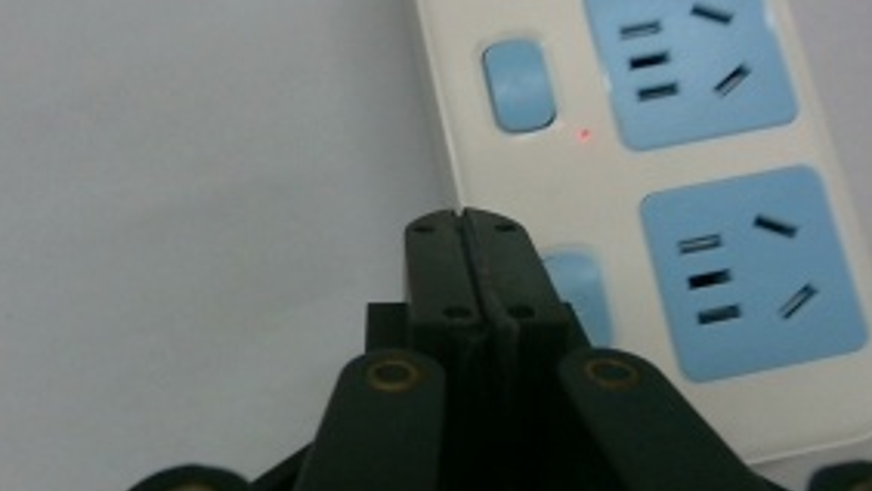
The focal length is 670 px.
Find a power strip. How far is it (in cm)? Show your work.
Location: (629, 118)
Endpoints: (457, 195), (811, 85)
Size in the image = √((811 - 457)² + (195 - 85)²) = 371 px
Actual size ≈ 7.0 cm
Depth = focal length · actual size / size in the image = 670 · 7.0 / 371 = 12.6 cm
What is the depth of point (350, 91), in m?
0.157
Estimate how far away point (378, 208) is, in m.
0.151
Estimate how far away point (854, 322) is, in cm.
11.7
